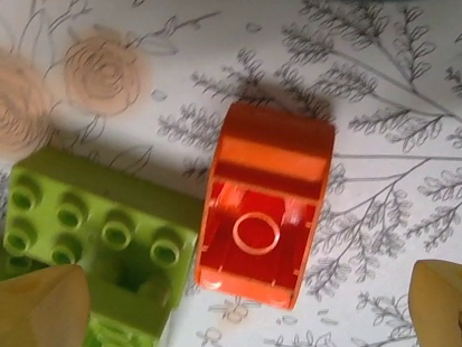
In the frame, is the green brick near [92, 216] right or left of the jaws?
left

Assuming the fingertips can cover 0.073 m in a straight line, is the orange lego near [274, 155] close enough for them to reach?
yes

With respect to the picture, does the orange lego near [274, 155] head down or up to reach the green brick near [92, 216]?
down

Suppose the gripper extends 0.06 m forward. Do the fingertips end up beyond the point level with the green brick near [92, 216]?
yes

